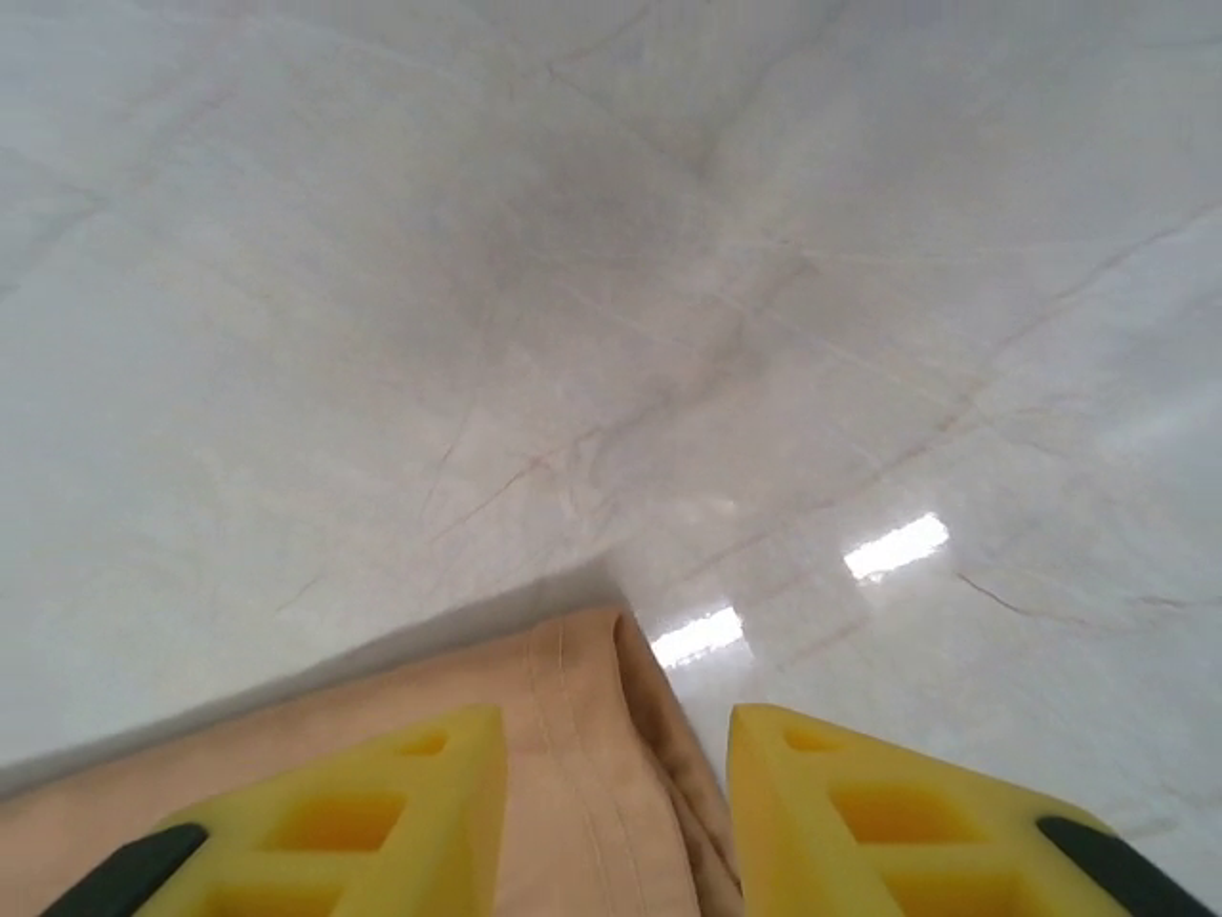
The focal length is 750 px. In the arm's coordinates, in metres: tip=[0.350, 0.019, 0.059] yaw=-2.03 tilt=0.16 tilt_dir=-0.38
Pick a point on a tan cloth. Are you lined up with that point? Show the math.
Tan cloth: at (617, 820)
Spot straight below the gripper: (615, 571)
Gap right in the picture ≈ 0.000 m
Gap up in the picture ≈ -0.059 m
Picture right, in the arm's axes = (cos(yaw), sin(yaw)) = (cos(-2.03), sin(-2.03)) = (-0.443, -0.896)
Picture up, in the arm's axes = (-sin(yaw), cos(yaw)) = (0.896, -0.443)
Move = gap right × picture right + gap up × picture up = 0.000 × (-0.443, -0.896) + (-0.059) × (0.896, -0.443) = (-0.053, 0.026) m
New position = tip + move = (0.350, 0.019) + (-0.053, 0.026) = (0.297, 0.045) m
Distance to move = √((-0.053)² + 0.026²) = 0.059 m
Lined up (within 0.02 m)? 0.059 ≥ 0.02, so no
